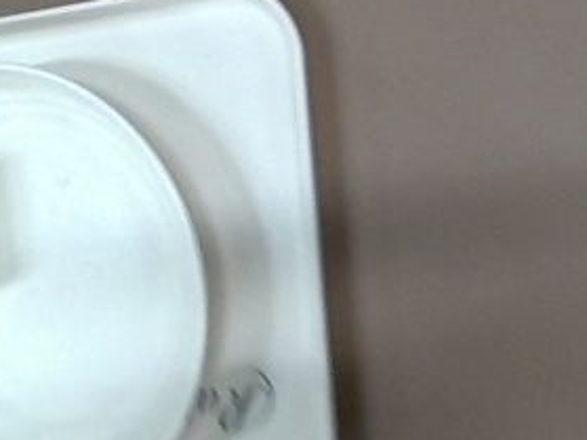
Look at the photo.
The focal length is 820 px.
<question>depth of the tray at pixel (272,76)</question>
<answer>32.0 cm</answer>
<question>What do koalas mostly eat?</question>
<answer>Koalas mostly eat eucalyptus leaves.</answer>
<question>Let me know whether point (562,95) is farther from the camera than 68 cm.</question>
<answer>No</answer>
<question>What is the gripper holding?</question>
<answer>Nothing that can be seen</answer>
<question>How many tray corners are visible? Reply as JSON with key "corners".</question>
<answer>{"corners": 1}</answer>
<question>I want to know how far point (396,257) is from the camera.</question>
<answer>31.3 cm</answer>
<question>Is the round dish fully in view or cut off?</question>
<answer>The round dish is cut off by the left edge of the photo.</answer>
